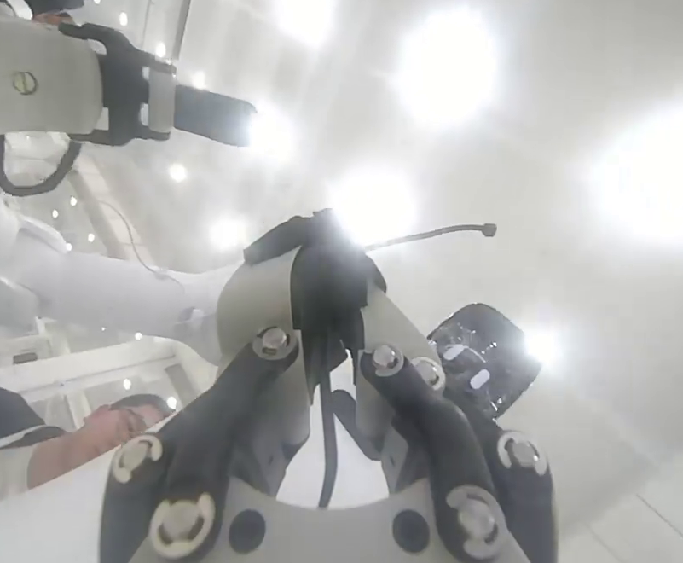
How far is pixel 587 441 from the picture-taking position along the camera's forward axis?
4.479 meters

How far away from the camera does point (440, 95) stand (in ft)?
13.872

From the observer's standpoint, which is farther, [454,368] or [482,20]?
[482,20]

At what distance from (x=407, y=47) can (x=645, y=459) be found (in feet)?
17.259

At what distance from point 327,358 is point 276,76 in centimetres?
532.3

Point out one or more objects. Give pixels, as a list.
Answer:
- zip tie [429, 234]

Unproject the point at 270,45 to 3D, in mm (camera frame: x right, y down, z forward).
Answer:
(-900, -2988, 4620)

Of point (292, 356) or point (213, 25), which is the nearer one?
point (292, 356)

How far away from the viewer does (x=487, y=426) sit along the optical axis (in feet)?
0.269

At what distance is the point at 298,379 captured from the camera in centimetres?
9.3

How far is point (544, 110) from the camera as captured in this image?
391.8cm

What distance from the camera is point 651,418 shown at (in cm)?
417.6

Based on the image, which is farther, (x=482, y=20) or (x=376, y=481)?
(x=482, y=20)

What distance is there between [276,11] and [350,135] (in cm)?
178.8

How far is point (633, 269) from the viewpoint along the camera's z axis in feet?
13.002

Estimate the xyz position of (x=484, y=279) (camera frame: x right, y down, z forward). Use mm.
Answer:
(1693, -43, 4525)

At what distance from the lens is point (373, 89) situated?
14.475ft

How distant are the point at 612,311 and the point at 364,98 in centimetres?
365.5
